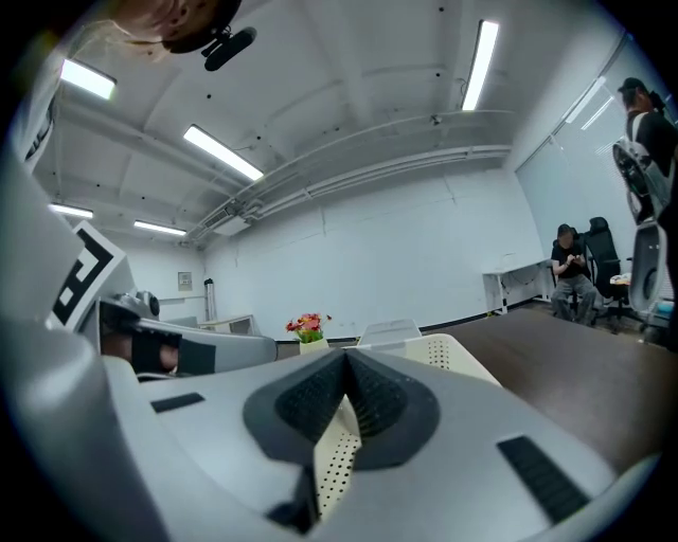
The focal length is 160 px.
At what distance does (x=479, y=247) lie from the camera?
221.1cm

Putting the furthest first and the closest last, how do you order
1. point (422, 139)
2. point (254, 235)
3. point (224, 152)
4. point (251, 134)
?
point (254, 235) > point (422, 139) > point (251, 134) > point (224, 152)

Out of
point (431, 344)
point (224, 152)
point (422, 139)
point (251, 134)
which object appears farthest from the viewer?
point (422, 139)

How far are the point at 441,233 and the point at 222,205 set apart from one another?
13.290 feet

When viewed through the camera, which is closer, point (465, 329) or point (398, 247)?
point (465, 329)

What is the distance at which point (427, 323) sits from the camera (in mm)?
2419

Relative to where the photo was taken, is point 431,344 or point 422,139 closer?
point 431,344

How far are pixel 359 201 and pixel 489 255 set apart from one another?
99.39 inches

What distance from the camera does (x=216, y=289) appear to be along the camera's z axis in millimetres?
3909

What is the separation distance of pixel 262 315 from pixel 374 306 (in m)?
2.56

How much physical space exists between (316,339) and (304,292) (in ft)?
8.43

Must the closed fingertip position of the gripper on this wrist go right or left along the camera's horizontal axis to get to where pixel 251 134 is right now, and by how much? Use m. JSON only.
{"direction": "left", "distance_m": 1.551}

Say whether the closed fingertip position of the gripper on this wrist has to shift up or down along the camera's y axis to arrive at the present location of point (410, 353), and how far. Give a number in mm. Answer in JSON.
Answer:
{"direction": "down", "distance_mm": 117}

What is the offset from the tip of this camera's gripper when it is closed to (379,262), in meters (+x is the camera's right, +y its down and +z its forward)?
(0.584, -0.187, 2.601)

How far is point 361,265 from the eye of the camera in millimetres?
2798

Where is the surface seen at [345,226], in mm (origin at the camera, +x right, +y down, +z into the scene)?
(-8, -825, 2934)

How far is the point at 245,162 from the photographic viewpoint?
165.5 cm

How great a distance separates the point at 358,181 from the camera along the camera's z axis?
2533 millimetres

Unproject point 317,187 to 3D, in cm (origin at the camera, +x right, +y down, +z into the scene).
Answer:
(-50.3, -141.9, 255.4)

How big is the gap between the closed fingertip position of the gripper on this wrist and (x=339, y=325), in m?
2.92

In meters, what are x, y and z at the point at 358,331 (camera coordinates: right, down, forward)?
(0.220, 1.119, 2.749)

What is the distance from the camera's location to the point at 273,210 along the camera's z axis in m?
2.93

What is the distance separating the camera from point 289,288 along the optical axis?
10.453 ft

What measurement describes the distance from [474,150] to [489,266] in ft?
6.36

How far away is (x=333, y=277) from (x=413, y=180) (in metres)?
2.38

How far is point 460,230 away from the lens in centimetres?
232.9
